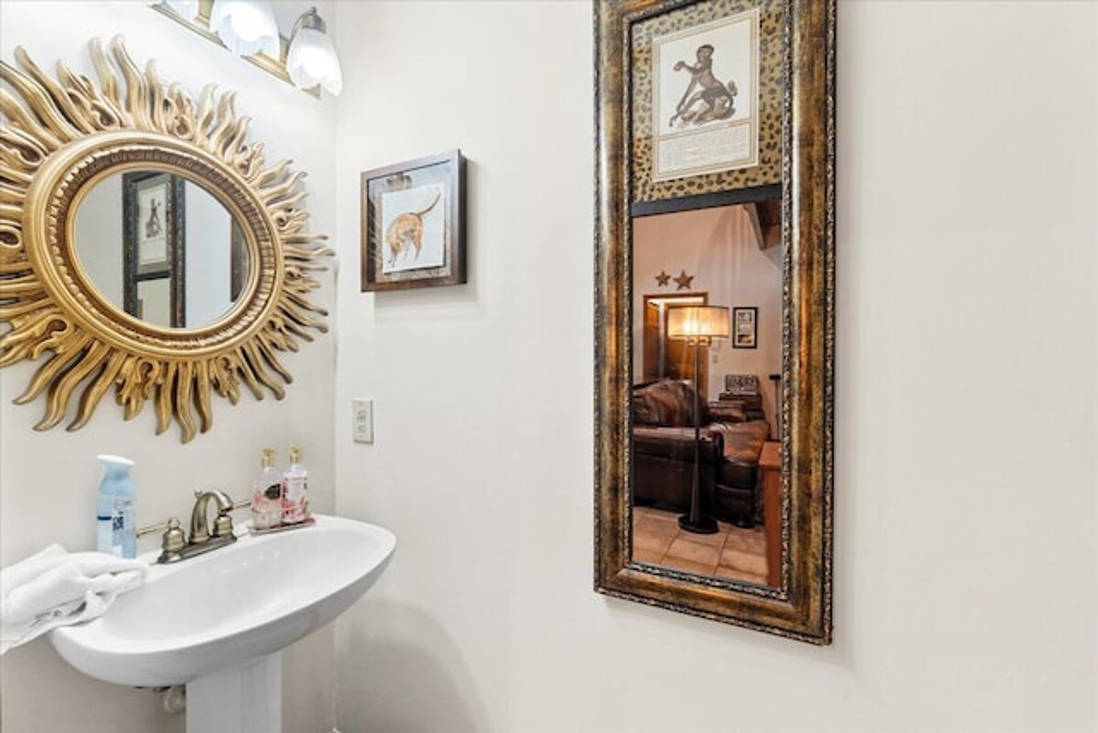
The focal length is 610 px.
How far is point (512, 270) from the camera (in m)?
1.21
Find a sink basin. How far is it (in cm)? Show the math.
Pixel: (229, 605)
Opposite edges: (71, 663), (393, 543)
Apparent size = √((393 − 71)² + (663 − 543)²) = 344 px
True size ≈ 58.5 cm
Distance = focal length × true size ÷ apparent size = 610 × 58.5 ÷ 344 = 103.7 cm
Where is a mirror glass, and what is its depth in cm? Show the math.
Pixel: (724, 392)
Opposite edges: (707, 210), (707, 574)
Apparent size = 574 − 210 = 364 px
True size ≈ 61.4 cm
Distance = focal length × true size ÷ apparent size = 610 × 61.4 ÷ 364 = 102.9 cm
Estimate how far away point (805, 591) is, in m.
0.96
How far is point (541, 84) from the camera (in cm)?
117.7
